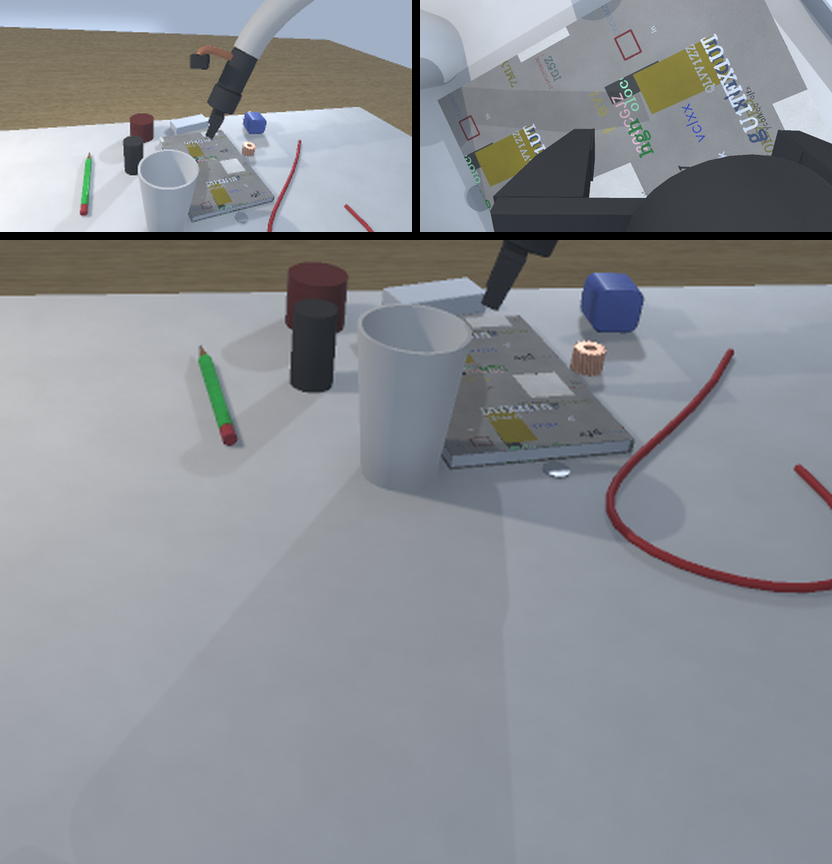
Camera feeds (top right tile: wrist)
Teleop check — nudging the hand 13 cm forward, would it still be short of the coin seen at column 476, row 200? No
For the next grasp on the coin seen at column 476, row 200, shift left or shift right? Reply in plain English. The lateral correction needed for the coin seen at column 476, row 200 is to the left.
